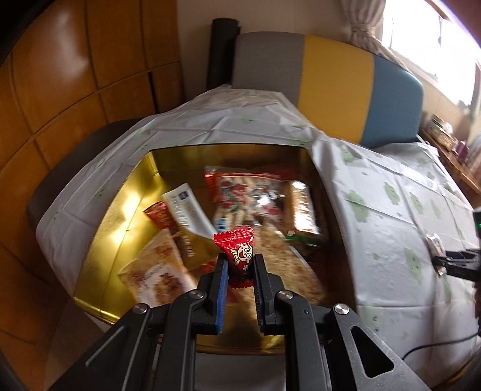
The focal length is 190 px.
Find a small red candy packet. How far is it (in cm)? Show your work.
Location: (236, 243)
Opposite edges: (232, 230), (245, 287)
Apparent size = √((245 − 232)² + (287 − 230)²) = 58 px
True size ≈ 3.9 cm
Depth = focal length × true size / apparent size = 190 × 3.9 / 58 = 12.8 cm
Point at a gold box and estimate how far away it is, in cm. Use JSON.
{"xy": [126, 230], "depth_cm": 23.5}
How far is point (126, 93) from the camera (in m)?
0.71
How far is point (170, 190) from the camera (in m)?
0.29
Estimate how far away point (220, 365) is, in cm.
13.1
